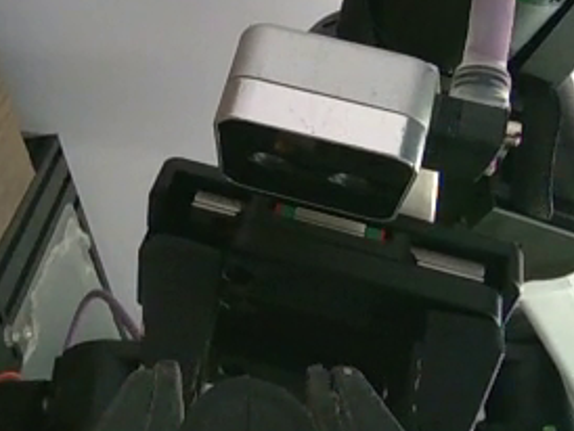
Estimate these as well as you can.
Query: Please determine how far apart the point at [225, 250] and the point at [323, 400] are. Answer in millimeters. Roughly is fine. Don't use digits.
Result: one hundred twenty-nine millimetres
Query: Which is nearer to us in this shot, the point at [36, 74] or the point at [323, 400]?
Result: the point at [323, 400]
Query: Which of the point at [225, 250] and the point at [572, 409] is at the greater distance from the camera?
Result: the point at [572, 409]
Query: I want to know how far the point at [407, 350] is from the camera. Answer in millimeters. Roughly is fine. Don't use digits.
Result: two hundred fifteen millimetres
Query: Distance of the point at [288, 120] relative to the point at [36, 74] in millimeters? Roughly is fine. Don't use digits.
Result: six hundred thirty-one millimetres
Query: What is the distance between the camera and the point at [549, 67] in millimeters? Roughly is fine. Don't use digits.
Result: two hundred sixty-nine millimetres
Query: What depth would a depth sensor at the camera report for the point at [288, 120] in millimeters? Roughly is fine. Don't use digits.
Result: one hundred fifty-nine millimetres
